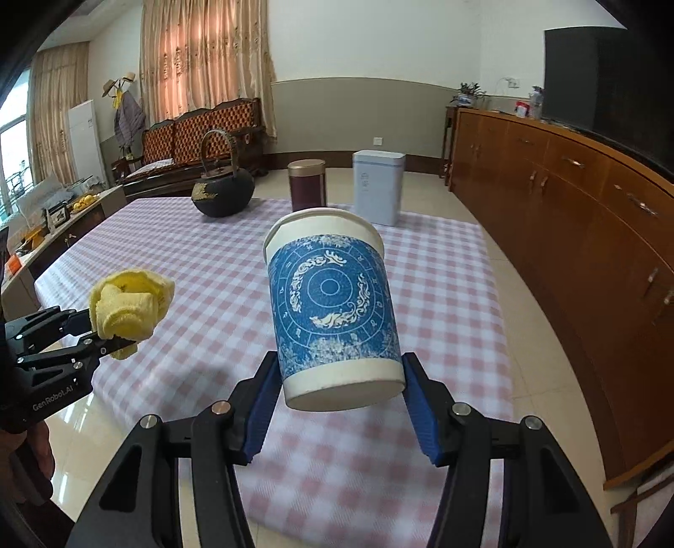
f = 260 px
[INFO] lens-to-point at 477,139 distance (m): 1.35
[INFO] estimated depth of the point at 308,173 (m): 0.42
[INFO] camera depth of the point at 265,175 (m): 2.31
[INFO] the point at 267,120 compared to the point at 274,436, nearer: point at 274,436
